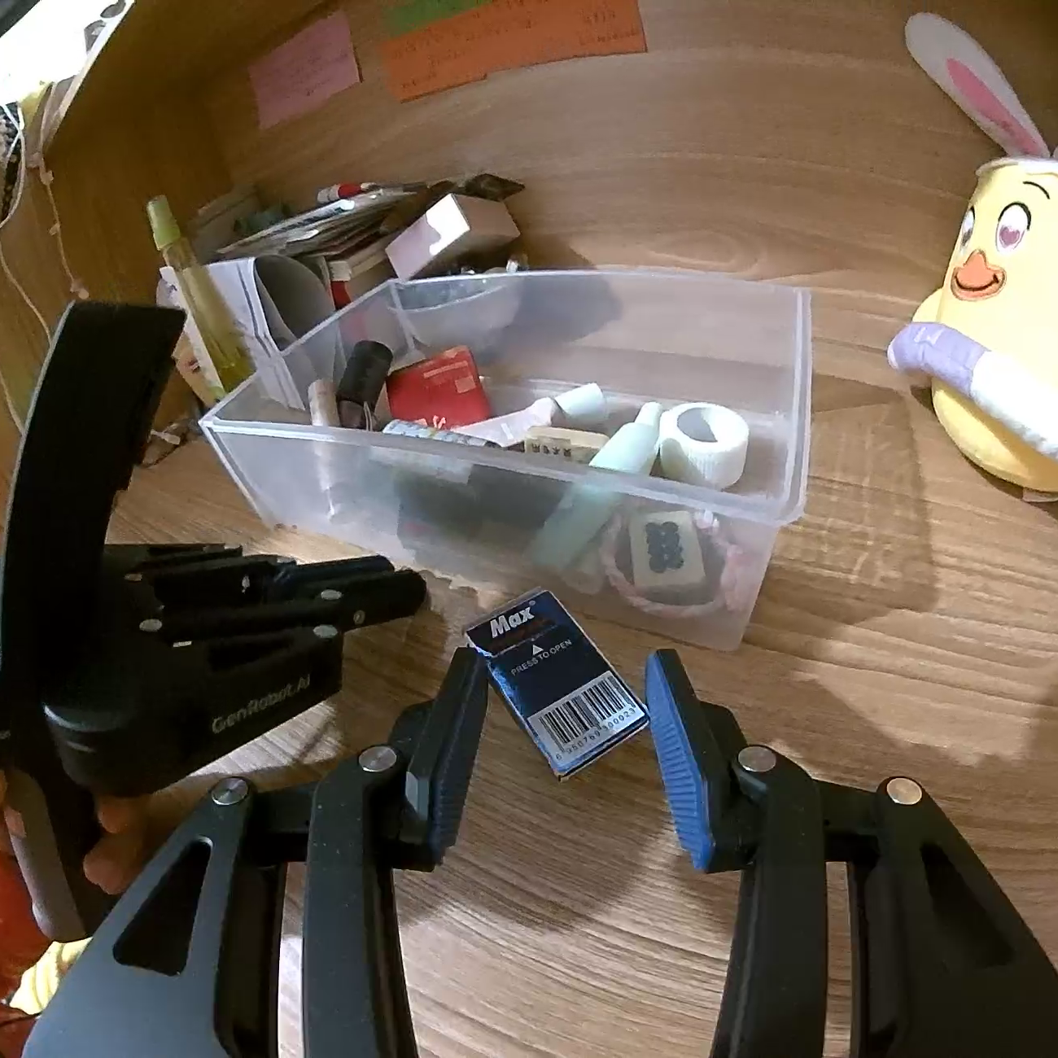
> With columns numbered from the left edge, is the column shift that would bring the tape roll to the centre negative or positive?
negative
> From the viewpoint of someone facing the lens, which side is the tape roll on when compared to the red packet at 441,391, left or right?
left
